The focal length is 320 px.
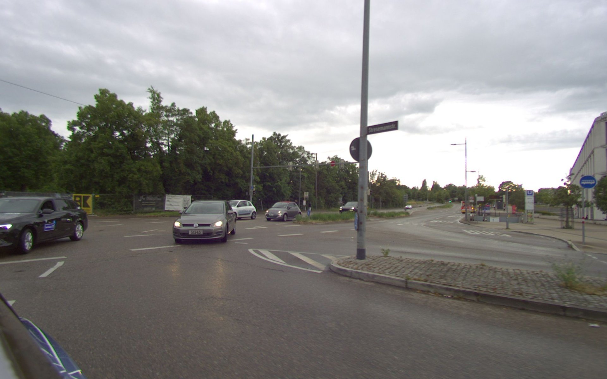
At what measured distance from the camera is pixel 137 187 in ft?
100

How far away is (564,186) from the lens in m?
28.0

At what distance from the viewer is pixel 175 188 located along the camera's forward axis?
34786 mm

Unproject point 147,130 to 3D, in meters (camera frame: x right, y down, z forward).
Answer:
(-17.55, -6.56, 36.55)

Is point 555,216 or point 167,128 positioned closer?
point 167,128

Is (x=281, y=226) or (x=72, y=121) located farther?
(x=72, y=121)

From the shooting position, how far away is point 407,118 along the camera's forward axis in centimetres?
679

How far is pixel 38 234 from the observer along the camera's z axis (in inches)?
335

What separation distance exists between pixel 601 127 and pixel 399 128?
2387 inches

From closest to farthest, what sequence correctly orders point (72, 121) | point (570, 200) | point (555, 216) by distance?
1. point (570, 200)
2. point (72, 121)
3. point (555, 216)

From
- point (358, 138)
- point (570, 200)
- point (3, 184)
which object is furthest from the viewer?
point (3, 184)

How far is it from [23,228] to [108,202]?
1005 inches

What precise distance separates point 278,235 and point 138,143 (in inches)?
969

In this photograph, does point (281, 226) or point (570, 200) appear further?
point (570, 200)

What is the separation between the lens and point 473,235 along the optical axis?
16627 mm

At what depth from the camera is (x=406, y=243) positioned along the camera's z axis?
11562 mm

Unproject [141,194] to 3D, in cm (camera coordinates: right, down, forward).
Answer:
(-1587, 58, 3182)

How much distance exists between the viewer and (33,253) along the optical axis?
7675 mm

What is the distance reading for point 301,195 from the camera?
5824 centimetres

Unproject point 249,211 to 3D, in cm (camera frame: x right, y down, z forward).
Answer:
(-397, 182, 2536)

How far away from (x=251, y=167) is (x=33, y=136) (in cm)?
2818

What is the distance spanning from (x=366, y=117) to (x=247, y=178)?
123 feet

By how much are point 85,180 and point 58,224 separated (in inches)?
1135
